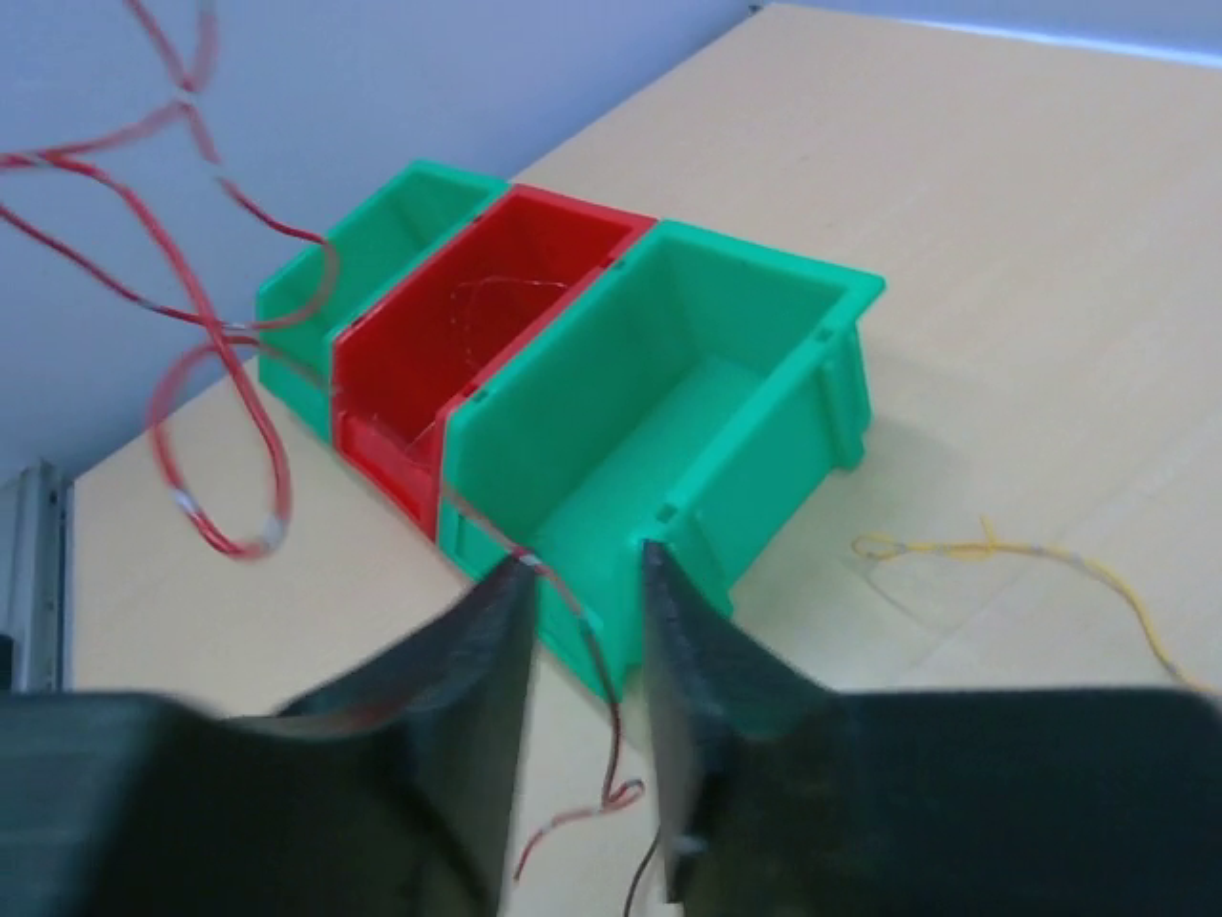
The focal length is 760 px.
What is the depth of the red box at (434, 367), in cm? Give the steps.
Physical size ≈ 18.1 cm
Edge pixels: (362, 471), (555, 194)
Size in pixels = √((555 - 362)² + (471 - 194)²) = 338 px
Depth = focal length · physical size / size in pixels = 760 · 18.1 / 338 = 40.7 cm
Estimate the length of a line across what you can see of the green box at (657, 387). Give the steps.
Physical size ≈ 13.1 cm
Edge pixels: (576, 300), (783, 522)
Size in pixels = √((783 - 576)² + (522 - 300)²) = 304 px
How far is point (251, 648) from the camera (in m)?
0.386
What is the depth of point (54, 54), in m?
0.484
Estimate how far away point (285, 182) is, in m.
0.587
